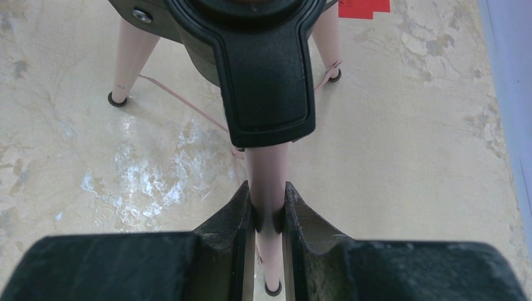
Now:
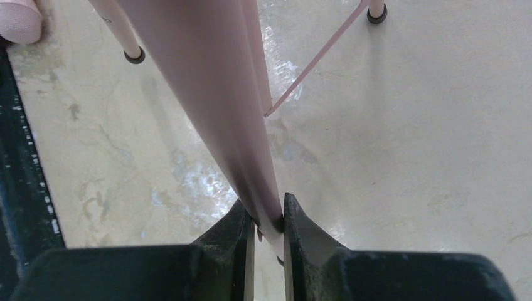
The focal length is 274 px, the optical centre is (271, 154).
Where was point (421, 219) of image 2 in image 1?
hidden
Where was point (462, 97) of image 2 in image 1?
[377, 167]
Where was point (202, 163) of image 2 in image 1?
[149, 161]
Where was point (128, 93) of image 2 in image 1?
[93, 72]
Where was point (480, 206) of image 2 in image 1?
hidden
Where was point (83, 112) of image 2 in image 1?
[32, 73]
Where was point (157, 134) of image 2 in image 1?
[110, 120]
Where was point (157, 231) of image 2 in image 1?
[77, 216]
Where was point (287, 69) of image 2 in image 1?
hidden
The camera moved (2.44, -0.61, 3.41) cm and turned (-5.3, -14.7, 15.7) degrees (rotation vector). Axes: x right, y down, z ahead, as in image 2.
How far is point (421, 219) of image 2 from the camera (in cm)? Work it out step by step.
Same point in image 1: hidden, so can't triangulate
Depth by eye ≈ 28.2 cm
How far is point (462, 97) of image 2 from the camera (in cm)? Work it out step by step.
Same point in image 1: (377, 167)
Lens distortion: small
Corrected for the turn = (377, 167) rotated by (5.3, 14.7, -15.7) degrees = (465, 97)
Disparity in x = 465 - 462 = 3 px, too small to triangulate
Depth by eye ≈ 27.7 cm
